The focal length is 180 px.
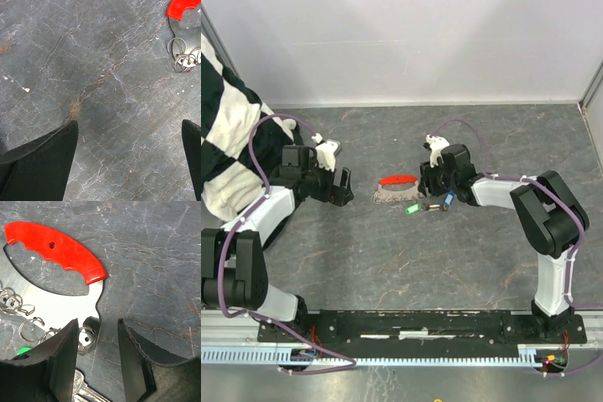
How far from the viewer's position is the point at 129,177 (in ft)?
0.74

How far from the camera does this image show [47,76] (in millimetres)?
216

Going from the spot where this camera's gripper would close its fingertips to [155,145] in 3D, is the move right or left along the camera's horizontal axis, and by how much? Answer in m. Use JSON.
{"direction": "right", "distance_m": 0.046}

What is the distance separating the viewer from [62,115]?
0.22 m

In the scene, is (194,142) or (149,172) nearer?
(194,142)

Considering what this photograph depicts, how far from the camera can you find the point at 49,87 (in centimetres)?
21.7

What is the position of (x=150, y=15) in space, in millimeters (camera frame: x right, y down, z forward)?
(59, -100, 207)

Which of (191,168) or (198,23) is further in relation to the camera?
(198,23)

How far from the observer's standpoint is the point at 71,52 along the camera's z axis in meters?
0.21

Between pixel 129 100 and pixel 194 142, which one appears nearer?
pixel 194 142

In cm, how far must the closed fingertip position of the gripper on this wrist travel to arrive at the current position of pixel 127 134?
7.8

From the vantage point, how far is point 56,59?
0.21m

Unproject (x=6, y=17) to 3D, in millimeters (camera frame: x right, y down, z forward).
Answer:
(-98, -88, 211)

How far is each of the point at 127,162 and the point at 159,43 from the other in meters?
0.15

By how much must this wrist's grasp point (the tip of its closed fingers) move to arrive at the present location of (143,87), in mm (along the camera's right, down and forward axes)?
(28, -35, 68)

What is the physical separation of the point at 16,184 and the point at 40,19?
0.18 metres

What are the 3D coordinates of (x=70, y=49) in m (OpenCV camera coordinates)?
(-0.033, -0.058, 0.212)

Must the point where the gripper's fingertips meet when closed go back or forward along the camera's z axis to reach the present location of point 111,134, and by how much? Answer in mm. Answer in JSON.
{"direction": "forward", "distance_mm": 74}

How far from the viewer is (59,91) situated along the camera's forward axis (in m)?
0.22

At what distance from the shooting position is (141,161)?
22.4cm

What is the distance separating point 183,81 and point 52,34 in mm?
162

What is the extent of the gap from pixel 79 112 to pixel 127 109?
57mm

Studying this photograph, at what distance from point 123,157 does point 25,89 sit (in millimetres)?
139

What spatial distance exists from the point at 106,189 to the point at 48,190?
0.14 m

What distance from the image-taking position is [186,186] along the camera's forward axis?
0.744 feet
